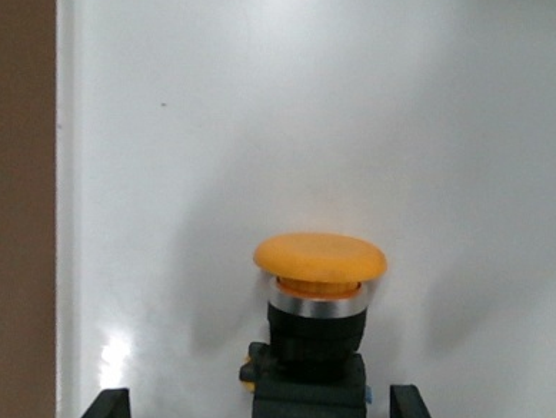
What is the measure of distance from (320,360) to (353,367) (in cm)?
1.2

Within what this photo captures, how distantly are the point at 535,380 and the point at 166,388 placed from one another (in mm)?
132

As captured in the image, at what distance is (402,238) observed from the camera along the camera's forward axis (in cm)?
18.8

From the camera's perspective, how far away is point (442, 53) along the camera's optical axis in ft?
0.58

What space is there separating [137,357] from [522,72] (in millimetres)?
166

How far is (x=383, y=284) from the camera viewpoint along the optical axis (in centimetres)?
19.1

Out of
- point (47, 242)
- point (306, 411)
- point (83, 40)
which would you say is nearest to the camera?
point (306, 411)

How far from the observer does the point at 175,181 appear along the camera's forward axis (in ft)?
0.63

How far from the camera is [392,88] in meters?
0.18

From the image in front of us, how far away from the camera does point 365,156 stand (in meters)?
0.18

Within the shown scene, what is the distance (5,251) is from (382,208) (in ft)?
0.47

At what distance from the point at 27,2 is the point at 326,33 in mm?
111

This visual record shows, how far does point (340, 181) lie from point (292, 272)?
0.04 meters

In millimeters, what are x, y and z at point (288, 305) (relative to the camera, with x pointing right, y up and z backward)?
(3, -30, -170)

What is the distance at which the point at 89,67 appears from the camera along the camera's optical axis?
0.19 meters

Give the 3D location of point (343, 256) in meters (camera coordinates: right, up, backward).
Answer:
(0.020, -0.015, -0.171)

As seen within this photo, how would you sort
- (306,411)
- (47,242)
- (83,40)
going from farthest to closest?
(47,242) → (83,40) → (306,411)

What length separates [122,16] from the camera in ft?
0.61

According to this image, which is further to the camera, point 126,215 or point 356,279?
point 126,215

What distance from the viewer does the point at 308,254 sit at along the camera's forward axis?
0.17 m

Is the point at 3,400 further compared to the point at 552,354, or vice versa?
the point at 3,400

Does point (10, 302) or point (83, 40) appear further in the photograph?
point (10, 302)

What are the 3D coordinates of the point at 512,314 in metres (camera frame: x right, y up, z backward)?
(0.081, -0.036, -0.188)
